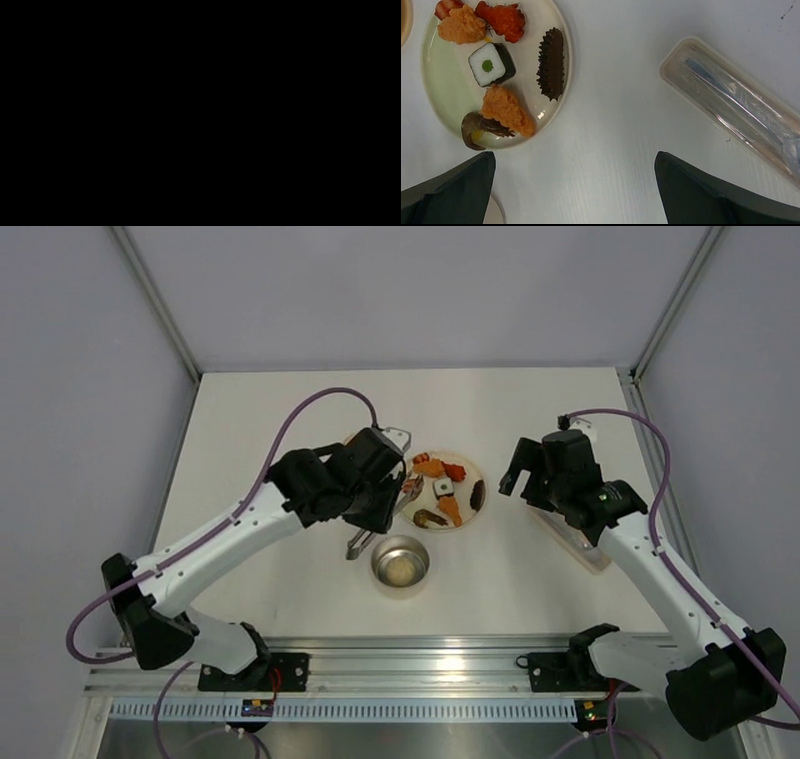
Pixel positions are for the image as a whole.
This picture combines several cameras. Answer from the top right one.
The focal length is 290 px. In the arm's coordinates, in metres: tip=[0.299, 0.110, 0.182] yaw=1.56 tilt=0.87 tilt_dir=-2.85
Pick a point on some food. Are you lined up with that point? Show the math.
Food: at (490, 64)
Spot straight below the gripper: (628, 131)
Offset right in the picture ≈ -0.147 m
Offset up in the picture ≈ 0.075 m
Picture right, in the arm's axes = (cos(yaw), sin(yaw)) = (cos(1.56), sin(1.56)) = (0.011, 1.000)
Picture up, in the arm's axes = (-sin(yaw), cos(yaw)) = (-1.000, 0.011)
Move = offset right × picture right + offset up × picture up = -0.147 × (0.011, 1.000) + 0.075 × (-1.000, 0.011) = (-0.077, -0.146) m
New position = tip + move = (0.299, 0.110) + (-0.077, -0.146) = (0.222, -0.036) m
Distance to move = √((-0.077)² + (-0.146)²) = 0.165 m
Lined up (within 0.02 m)? 0.165 ≥ 0.02, so no
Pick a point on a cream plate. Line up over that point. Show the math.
Cream plate: at (437, 93)
Spot straight below the gripper: (628, 131)
Offset right in the picture ≈ -0.250 m
Offset up in the picture ≈ 0.046 m
Picture right, in the arm's axes = (cos(yaw), sin(yaw)) = (cos(1.56), sin(1.56)) = (0.011, 1.000)
Picture up, in the arm's axes = (-sin(yaw), cos(yaw)) = (-1.000, 0.011)
Move = offset right × picture right + offset up × picture up = -0.250 × (0.011, 1.000) + 0.046 × (-1.000, 0.011) = (-0.049, -0.249) m
New position = tip + move = (0.299, 0.110) + (-0.049, -0.249) = (0.250, -0.139) m
Distance to move = √((-0.049)² + (-0.249)²) = 0.254 m
Already lined up (within 0.02 m)? 0.254 ≥ 0.02, so no
